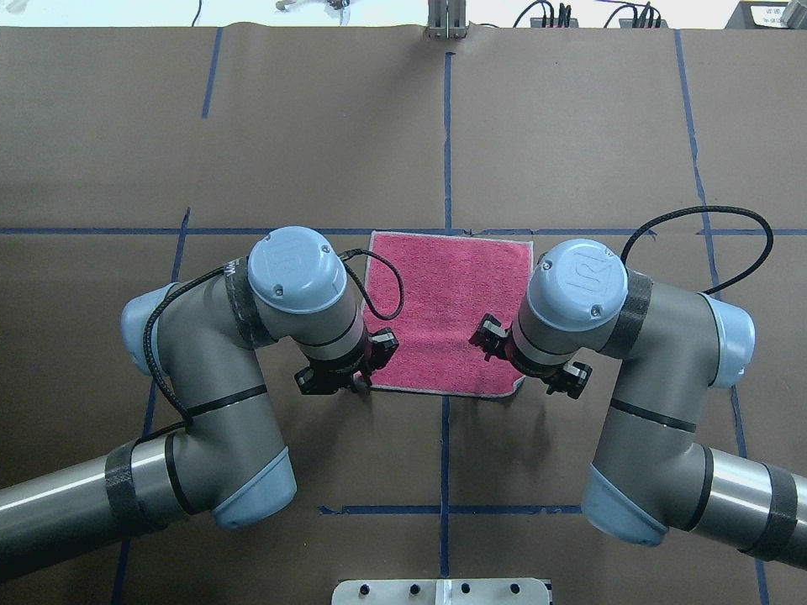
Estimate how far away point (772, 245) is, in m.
0.905
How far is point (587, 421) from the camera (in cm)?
79.9
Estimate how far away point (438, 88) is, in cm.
99.0
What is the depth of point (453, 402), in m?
0.801
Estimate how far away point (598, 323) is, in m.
0.489
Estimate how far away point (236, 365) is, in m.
0.515
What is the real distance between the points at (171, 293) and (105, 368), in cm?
40.4
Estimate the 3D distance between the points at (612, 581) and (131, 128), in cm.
99.3
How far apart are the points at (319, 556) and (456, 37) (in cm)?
84.7
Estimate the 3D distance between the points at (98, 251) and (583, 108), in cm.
79.6
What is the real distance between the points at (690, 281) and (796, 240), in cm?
18.5
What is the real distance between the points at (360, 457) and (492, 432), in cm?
17.9
